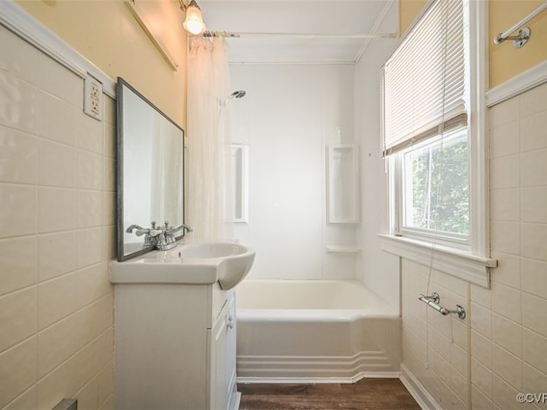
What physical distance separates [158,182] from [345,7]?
181 centimetres

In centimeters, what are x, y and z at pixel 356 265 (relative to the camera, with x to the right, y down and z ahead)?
(80, 59, 238)

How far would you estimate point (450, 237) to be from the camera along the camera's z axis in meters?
1.24

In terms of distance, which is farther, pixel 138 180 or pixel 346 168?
pixel 346 168

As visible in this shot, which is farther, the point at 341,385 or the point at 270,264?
the point at 270,264

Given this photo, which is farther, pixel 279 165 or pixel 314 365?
pixel 279 165

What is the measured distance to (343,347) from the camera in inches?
63.0

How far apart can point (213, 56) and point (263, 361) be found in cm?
216

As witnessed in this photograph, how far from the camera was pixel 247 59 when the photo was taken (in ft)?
7.64

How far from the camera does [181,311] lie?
86 centimetres

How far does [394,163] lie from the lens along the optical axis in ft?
5.93

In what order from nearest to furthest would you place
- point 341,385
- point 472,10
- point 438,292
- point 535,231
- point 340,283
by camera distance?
point 535,231
point 472,10
point 438,292
point 341,385
point 340,283

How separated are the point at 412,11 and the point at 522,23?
93 centimetres

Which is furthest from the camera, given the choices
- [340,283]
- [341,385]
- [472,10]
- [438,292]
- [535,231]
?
[340,283]

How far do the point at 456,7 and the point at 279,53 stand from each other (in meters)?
1.45

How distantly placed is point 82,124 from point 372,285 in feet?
7.09

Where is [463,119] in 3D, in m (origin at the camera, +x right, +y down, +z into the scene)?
(0.86, -0.39, 1.13)

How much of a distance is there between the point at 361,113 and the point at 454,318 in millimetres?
1763

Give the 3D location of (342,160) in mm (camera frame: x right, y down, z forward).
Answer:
(669, -428, 2373)

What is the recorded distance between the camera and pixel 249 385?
1.54m

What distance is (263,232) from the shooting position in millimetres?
2387

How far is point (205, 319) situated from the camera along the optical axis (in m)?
0.86

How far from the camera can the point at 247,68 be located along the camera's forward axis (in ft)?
7.79
